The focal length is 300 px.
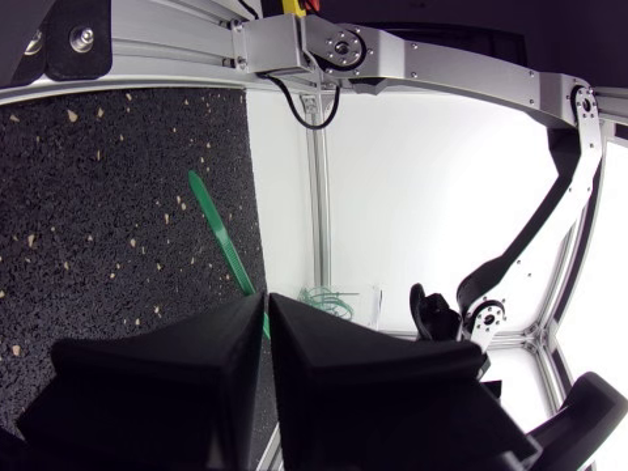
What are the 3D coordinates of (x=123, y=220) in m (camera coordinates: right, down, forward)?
(-0.119, -0.008, 0.160)

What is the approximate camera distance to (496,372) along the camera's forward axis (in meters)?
0.724

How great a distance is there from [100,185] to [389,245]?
0.720m

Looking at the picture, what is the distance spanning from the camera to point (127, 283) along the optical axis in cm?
16.5

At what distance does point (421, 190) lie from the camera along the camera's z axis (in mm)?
702

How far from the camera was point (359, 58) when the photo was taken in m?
0.227

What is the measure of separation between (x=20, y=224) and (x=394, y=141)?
2.307 feet

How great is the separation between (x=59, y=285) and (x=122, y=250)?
0.052m

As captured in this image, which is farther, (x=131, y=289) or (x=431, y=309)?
(x=431, y=309)

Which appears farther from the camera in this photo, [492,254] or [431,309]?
[492,254]

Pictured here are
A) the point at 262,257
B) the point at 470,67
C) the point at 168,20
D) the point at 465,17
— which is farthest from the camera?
the point at 465,17

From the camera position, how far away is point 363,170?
0.712 metres

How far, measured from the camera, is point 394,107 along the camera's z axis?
2.081 ft

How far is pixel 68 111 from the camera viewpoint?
0.107m

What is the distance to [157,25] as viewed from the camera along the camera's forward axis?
0.135 m

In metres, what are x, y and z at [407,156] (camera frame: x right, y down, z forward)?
(0.230, -0.186, 0.676)

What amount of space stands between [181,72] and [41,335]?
187 mm

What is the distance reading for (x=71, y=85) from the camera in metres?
0.100

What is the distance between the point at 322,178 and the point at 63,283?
632 millimetres

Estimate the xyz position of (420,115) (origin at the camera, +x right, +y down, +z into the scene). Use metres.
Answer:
(0.259, -0.274, 0.629)

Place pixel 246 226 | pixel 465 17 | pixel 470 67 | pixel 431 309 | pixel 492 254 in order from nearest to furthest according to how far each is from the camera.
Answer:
pixel 470 67, pixel 431 309, pixel 246 226, pixel 492 254, pixel 465 17

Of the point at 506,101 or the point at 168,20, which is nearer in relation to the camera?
the point at 168,20

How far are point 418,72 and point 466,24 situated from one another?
2686 mm
